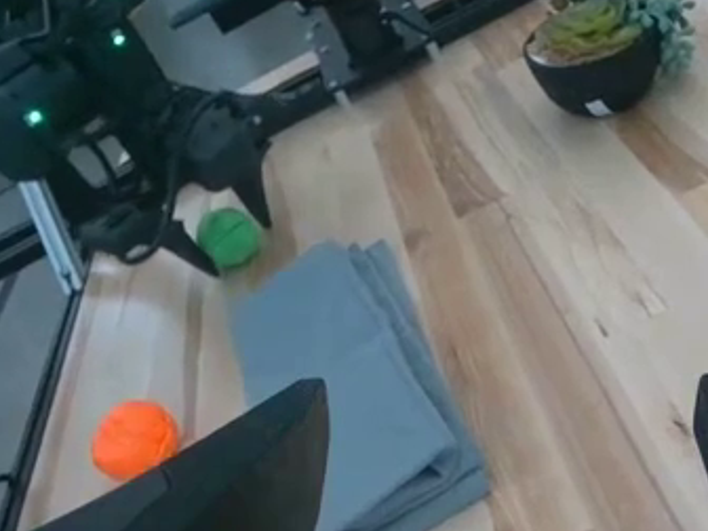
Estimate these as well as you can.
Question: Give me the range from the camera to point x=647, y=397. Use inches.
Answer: 12.9 inches

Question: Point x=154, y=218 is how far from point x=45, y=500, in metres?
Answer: 0.213 metres

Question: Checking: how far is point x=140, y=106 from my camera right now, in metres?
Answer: 0.509 metres

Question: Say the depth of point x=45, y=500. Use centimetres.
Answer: 50.8 centimetres

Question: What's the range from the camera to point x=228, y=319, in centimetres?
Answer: 55.8 centimetres

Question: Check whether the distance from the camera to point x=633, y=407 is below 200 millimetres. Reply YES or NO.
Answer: NO

